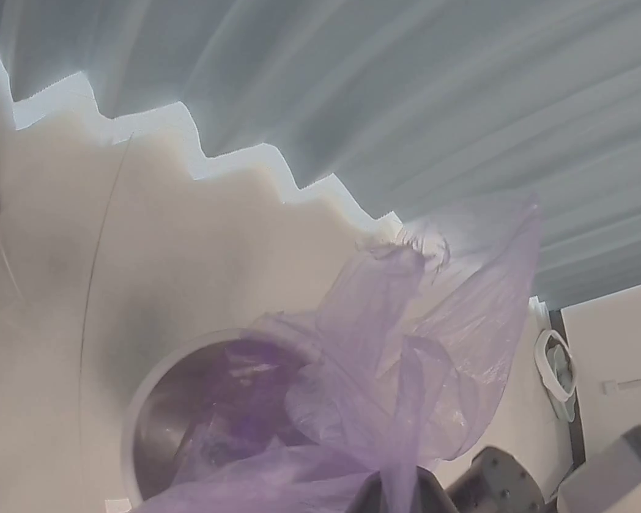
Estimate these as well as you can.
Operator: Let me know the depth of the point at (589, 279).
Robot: 46.0 inches
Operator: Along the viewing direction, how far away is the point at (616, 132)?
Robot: 18.7 inches
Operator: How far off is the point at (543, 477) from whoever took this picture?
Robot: 37.8 inches
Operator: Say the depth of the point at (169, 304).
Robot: 18.8 inches
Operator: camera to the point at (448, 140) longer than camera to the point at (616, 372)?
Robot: no
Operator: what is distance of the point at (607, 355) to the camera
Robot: 50.5 inches
